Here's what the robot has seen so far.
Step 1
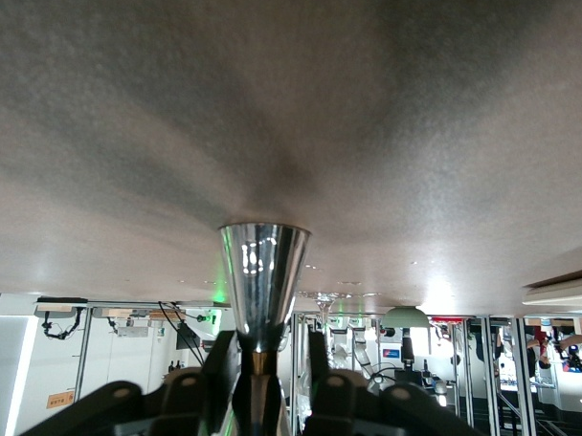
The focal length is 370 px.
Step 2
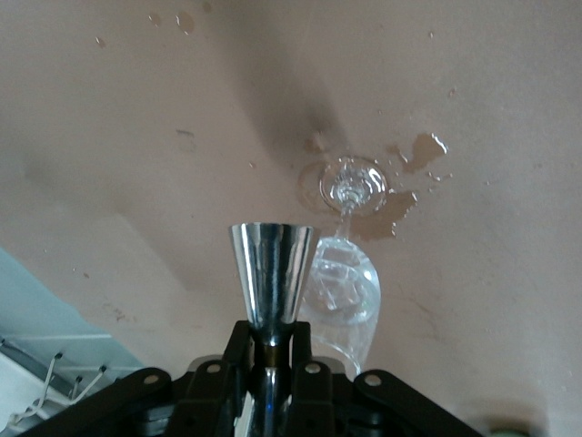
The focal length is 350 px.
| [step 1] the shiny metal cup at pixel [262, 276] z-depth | 14.1 cm |
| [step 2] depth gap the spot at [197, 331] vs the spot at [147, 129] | 27.6 cm |
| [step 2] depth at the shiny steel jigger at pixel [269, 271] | 15.7 cm |
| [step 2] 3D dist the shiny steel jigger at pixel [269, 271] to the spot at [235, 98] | 22.6 cm |
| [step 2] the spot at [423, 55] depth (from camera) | 26.8 cm |
